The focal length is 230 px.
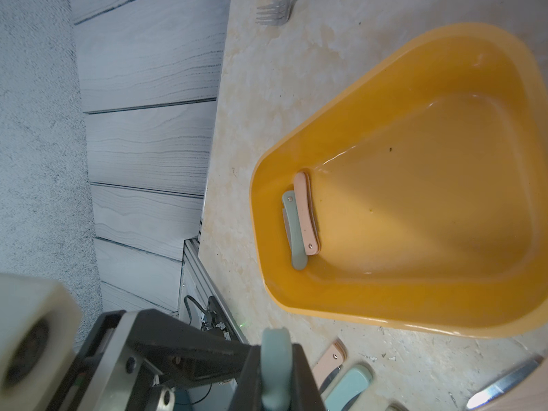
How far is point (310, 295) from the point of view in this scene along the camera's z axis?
24.3 cm

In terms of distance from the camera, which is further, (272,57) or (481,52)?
(272,57)

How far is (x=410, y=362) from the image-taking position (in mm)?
204

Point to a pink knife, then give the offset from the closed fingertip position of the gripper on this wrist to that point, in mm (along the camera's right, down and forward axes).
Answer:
(307,214), offset (38, -44, 189)

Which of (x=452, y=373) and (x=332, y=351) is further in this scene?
(x=332, y=351)

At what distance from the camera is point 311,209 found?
0.285 m

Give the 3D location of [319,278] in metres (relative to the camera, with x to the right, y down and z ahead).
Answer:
(0.055, 0.084, 0.275)

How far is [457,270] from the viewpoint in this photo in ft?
0.577

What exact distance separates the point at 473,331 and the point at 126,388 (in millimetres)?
177

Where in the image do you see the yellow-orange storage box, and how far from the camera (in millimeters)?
[416,320], 148 millimeters

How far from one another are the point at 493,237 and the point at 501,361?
84 mm

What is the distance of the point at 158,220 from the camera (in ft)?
2.184

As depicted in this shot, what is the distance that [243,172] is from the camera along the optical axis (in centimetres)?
42.7

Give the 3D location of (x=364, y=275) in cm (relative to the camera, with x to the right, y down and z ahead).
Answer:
(9.6, 7.0, 23.8)

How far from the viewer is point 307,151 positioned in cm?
25.7

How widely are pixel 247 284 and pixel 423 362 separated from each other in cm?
29.5

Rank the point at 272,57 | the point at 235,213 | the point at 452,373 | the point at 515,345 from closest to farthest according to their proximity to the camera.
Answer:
the point at 515,345, the point at 452,373, the point at 272,57, the point at 235,213

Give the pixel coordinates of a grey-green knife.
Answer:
[295,235]

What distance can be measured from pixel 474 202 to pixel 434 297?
0.241 ft

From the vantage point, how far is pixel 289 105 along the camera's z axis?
0.327 m
